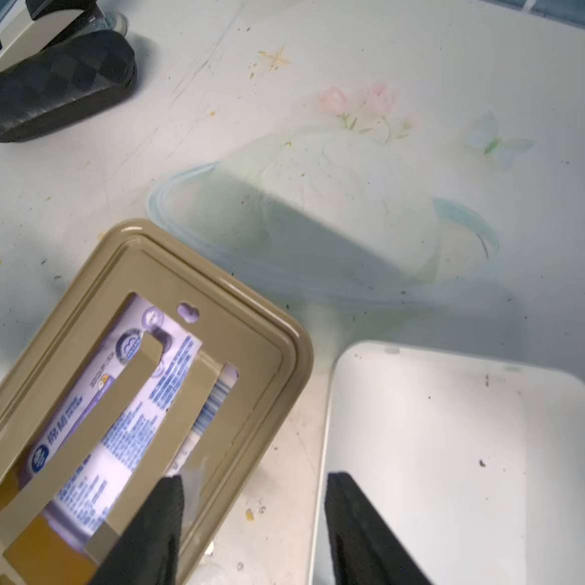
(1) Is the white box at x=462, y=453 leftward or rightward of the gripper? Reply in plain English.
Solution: In this image, the white box at x=462, y=453 sits on the gripper's right.
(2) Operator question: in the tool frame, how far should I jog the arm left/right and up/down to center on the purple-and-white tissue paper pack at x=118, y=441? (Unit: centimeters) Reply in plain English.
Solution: The in-plane displacement from the gripper axis to the purple-and-white tissue paper pack at x=118, y=441 amounts to 6.6cm left and 5.3cm down.
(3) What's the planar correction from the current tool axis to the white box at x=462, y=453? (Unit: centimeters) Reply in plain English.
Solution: In the end effector's frame, pointing the fingers straight at the white box at x=462, y=453 calls for a shift of 13.7cm right and 9.2cm down.
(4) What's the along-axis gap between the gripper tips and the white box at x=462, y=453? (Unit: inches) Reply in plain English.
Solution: To be level with the white box at x=462, y=453, the gripper must still advance 3.5in.
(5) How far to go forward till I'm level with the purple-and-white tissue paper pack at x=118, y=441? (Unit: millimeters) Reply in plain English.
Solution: The remaining forward travel before the fingers are even with the purple-and-white tissue paper pack at x=118, y=441 is 61mm.
